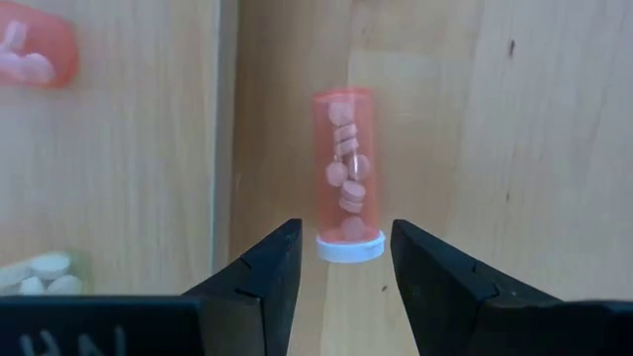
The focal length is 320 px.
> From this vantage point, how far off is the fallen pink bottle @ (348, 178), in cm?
That's 13.4 centimetres.
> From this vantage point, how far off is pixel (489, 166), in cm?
That's 12.8 centimetres.
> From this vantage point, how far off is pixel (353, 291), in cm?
That's 14.6 centimetres.
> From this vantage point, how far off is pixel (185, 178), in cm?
That's 10.3 centimetres.
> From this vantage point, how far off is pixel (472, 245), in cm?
That's 13.3 centimetres.
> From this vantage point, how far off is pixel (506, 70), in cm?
That's 12.2 centimetres.
